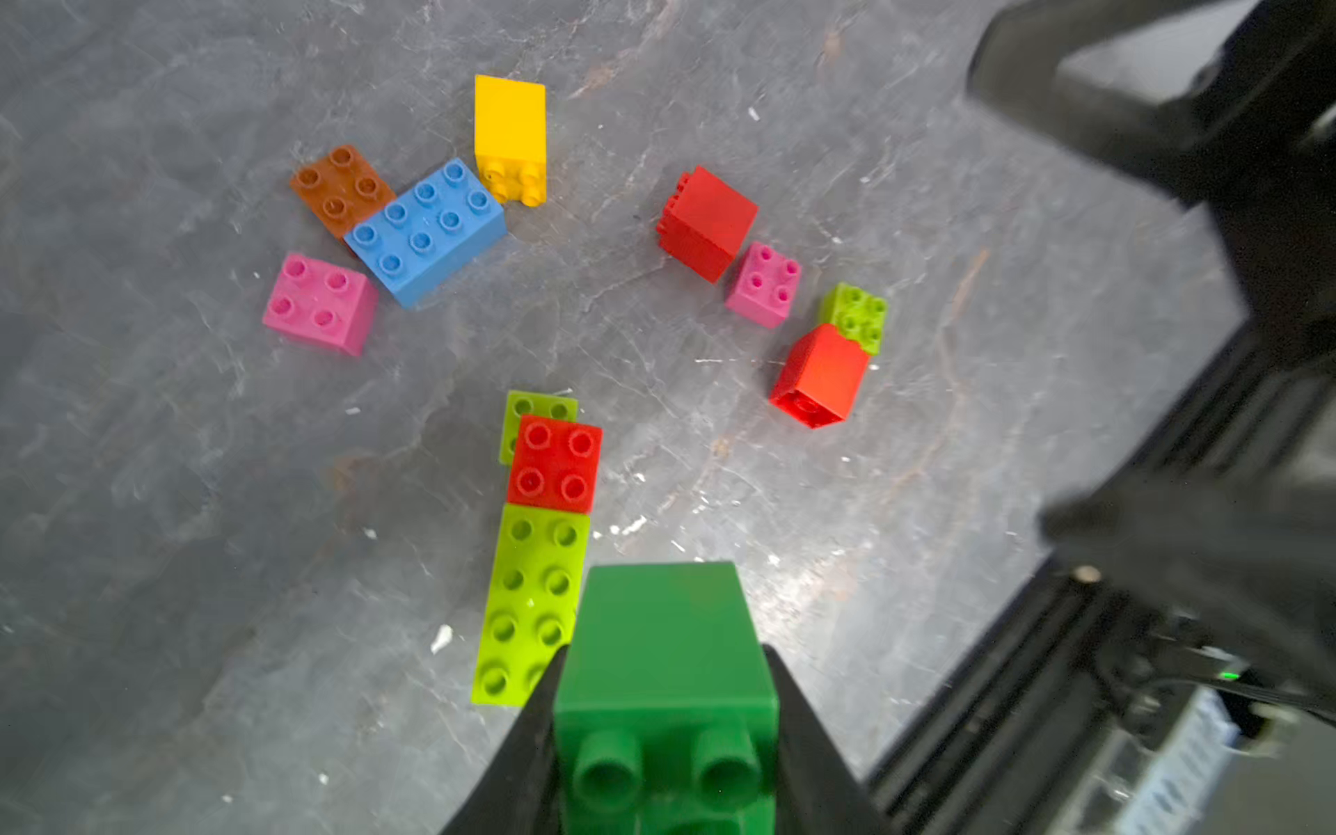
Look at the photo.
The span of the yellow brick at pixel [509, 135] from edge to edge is 3.3 cm.
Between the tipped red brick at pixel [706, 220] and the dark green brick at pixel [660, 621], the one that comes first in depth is the dark green brick.
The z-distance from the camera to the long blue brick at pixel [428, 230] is 21.7 cm.
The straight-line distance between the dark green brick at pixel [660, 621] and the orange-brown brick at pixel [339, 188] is 23.2 cm.
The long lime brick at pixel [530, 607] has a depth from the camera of 16.7 cm.
